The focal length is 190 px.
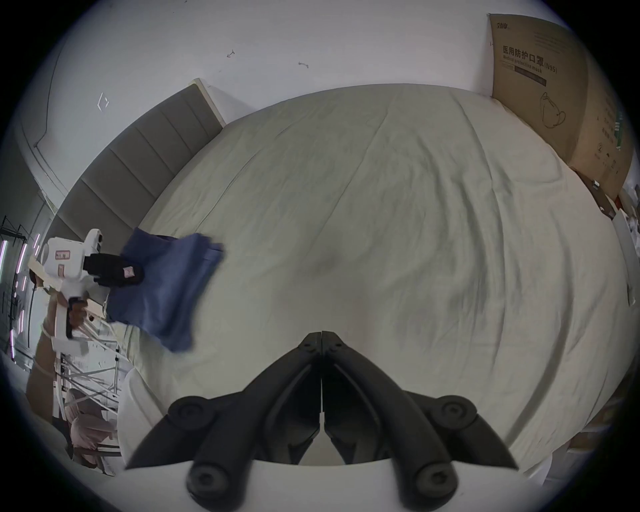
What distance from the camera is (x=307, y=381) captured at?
0.07m

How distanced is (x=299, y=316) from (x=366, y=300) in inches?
2.69

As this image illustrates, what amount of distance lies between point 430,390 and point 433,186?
9.35 inches

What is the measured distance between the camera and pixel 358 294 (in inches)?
6.97

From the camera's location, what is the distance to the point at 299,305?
0.19m

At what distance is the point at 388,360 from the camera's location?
0.14 metres

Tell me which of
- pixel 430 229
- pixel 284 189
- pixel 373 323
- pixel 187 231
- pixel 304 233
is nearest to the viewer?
pixel 373 323

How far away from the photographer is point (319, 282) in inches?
7.66

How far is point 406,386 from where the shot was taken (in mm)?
123

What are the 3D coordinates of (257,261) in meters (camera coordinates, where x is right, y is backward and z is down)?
(-0.079, -0.231, 0.006)

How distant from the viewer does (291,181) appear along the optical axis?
0.30 m

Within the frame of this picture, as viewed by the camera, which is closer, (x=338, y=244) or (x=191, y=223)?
(x=338, y=244)

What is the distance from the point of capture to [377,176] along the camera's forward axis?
0.25m

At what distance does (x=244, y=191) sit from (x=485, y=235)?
387 mm

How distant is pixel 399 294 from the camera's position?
0.543 ft

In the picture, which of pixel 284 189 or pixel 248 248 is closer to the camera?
pixel 248 248

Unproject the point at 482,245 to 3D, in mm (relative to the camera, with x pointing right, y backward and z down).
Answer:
(180, -158, -12)

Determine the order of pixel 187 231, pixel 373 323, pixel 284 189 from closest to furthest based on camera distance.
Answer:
pixel 373 323, pixel 284 189, pixel 187 231

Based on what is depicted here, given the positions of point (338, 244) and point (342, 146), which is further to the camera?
point (342, 146)

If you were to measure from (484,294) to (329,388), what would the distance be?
17.0 centimetres

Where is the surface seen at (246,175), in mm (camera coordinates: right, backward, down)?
(-158, -364, -174)

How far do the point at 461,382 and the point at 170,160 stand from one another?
1.09 meters

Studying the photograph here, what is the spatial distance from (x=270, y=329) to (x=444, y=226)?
0.22 m
